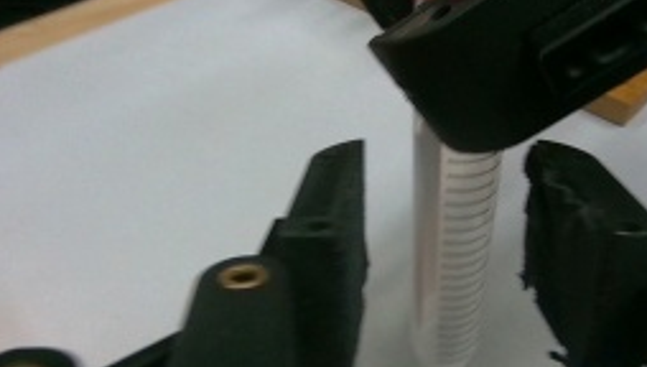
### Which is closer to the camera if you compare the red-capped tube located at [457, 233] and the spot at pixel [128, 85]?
the red-capped tube located at [457, 233]

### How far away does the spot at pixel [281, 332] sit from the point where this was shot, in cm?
about 6.4 centimeters

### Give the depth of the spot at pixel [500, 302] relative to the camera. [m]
about 0.211 meters

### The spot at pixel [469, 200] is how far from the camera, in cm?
about 10.0 centimeters

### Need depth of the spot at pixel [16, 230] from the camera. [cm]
about 27.5 centimeters

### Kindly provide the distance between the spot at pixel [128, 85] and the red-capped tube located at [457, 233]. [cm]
about 29.3 centimeters

